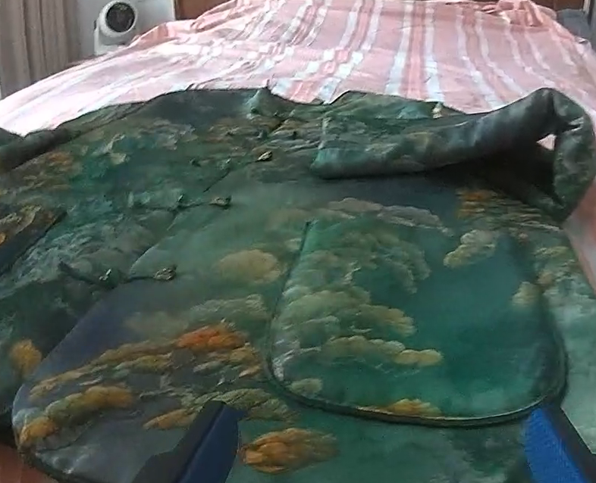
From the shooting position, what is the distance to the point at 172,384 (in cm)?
18.3

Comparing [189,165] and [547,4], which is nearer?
[189,165]

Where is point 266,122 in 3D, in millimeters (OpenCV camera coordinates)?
(-41, -144, 554)

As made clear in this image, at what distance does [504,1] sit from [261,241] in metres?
1.76

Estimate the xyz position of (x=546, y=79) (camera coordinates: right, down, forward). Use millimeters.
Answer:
(628, -443, 1050)

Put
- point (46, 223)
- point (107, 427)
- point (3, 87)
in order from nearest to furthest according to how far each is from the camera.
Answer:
point (107, 427), point (46, 223), point (3, 87)

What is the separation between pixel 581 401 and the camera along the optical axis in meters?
0.16

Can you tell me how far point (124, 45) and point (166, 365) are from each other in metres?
2.27

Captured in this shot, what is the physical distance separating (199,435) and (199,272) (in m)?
0.17

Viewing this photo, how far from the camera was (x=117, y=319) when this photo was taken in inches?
8.75

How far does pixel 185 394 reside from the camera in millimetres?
179

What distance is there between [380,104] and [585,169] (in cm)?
31.3

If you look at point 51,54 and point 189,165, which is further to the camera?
point 51,54

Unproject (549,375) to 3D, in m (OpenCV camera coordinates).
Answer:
(0.107, 0.057, 0.173)

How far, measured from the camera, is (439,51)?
1281 mm

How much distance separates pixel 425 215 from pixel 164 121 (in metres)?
0.38

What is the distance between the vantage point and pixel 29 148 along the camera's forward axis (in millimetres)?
477

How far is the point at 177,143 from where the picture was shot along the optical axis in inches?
19.16

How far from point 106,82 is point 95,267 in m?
0.78

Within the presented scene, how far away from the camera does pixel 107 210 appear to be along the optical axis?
33.9 centimetres

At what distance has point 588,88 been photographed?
107.1 cm

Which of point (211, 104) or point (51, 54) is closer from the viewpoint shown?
point (211, 104)

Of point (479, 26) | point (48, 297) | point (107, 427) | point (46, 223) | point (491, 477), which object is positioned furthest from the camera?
point (479, 26)
